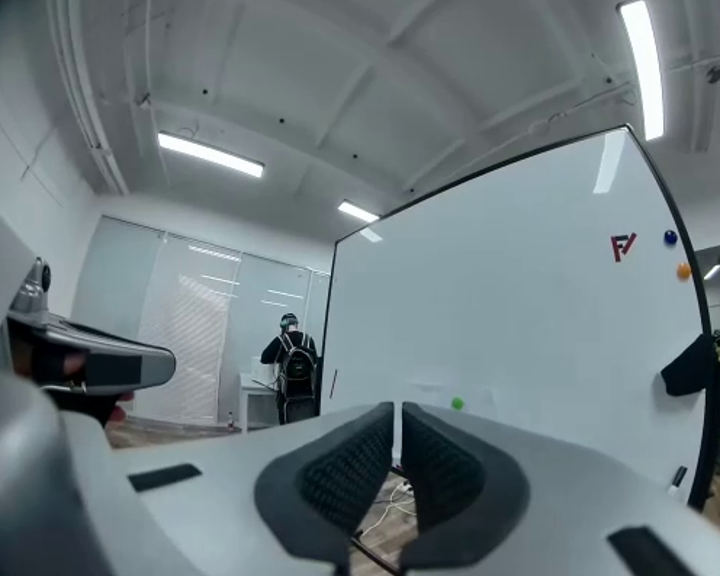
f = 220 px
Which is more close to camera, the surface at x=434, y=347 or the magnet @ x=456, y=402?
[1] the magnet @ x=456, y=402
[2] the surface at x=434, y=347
1
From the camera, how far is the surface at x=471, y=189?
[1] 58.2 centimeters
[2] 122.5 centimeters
1
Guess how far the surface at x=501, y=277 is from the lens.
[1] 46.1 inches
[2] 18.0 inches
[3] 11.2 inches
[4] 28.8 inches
2
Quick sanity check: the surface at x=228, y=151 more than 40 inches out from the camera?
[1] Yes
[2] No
1
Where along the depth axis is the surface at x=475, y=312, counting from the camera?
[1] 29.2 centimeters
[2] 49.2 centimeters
2
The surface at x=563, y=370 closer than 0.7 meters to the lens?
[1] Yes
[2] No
1
